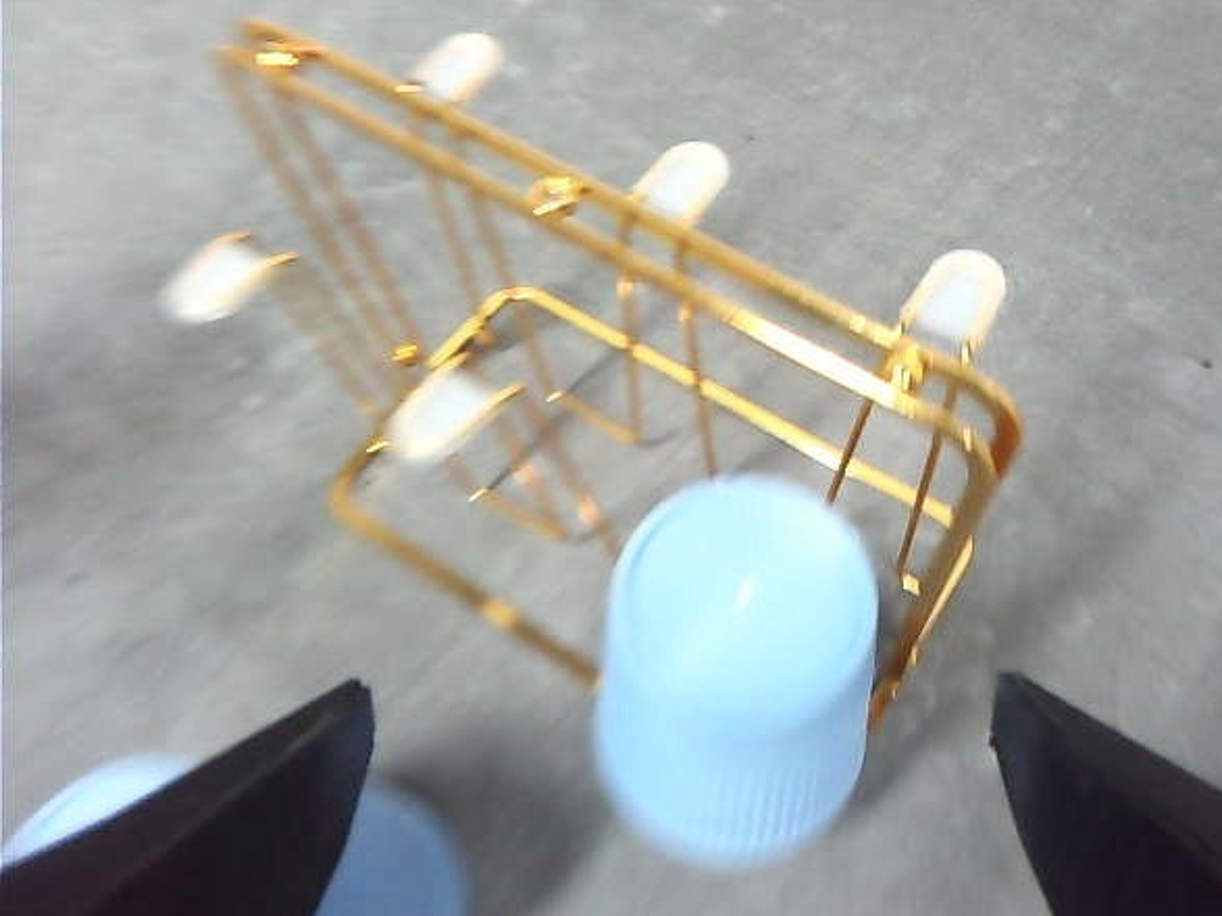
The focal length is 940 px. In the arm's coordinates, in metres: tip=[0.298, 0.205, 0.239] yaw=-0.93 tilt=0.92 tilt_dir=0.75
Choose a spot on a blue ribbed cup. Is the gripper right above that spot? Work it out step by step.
Blue ribbed cup: pixel (742, 615)
Going straight down, the gripper lands at: (769, 909)
Offset right in the image ≈ 0.003 m
Offset up in the image ≈ 0.038 m
Image right, in the arm's axes = (cos(yaw), sin(yaw)) = (cos(-0.93), sin(-0.93)) = (0.598, -0.802)
Image up, in the arm's axes = (-sin(yaw), cos(yaw)) = (0.802, 0.598)
Move = offset right × image right + offset up × image up = 0.003 × (0.598, -0.802) + 0.038 × (0.802, 0.598) = (0.032, 0.020) m
New position = tip + move = (0.298, 0.205) + (0.032, 0.020) = (0.330, 0.225) m
Length of the move = √(0.032² + 0.020²) = 0.038 m
Lined up (within 0.02 m)? 0.038 ≥ 0.02, so no
